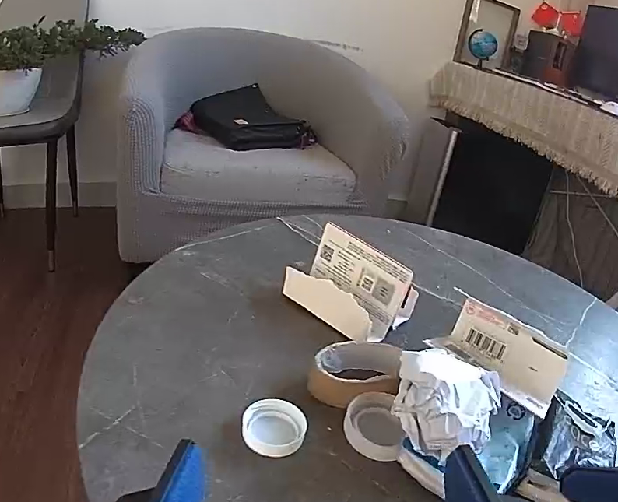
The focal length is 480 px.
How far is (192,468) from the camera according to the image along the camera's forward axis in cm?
10.2

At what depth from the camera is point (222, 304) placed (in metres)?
0.320

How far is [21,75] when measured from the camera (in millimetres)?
1103

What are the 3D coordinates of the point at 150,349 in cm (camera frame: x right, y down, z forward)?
(-9.3, 5.6, 26.5)

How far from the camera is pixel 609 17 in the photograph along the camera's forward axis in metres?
1.357

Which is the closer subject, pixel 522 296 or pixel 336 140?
pixel 522 296

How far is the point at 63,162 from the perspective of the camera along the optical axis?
1550 millimetres

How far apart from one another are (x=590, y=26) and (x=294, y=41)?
1119 mm

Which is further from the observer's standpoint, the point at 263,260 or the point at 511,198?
the point at 511,198

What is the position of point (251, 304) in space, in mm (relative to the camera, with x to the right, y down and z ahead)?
(-40, 36, 325)

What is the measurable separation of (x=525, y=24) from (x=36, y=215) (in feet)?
6.611

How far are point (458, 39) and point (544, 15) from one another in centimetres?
39.6

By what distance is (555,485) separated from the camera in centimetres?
18.9

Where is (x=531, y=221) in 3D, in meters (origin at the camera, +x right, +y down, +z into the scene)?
(0.873, -0.141, 1.754)

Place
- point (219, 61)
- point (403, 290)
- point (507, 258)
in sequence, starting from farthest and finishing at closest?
point (219, 61)
point (507, 258)
point (403, 290)

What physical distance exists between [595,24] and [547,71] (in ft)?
0.974

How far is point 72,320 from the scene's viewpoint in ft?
3.516

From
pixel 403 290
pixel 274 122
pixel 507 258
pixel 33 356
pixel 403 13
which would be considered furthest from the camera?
pixel 403 13

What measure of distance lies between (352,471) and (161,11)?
1.605m

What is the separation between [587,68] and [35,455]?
6.718 ft

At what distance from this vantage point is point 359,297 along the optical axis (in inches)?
12.72

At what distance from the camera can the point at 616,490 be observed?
140mm

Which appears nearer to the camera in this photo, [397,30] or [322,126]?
[322,126]
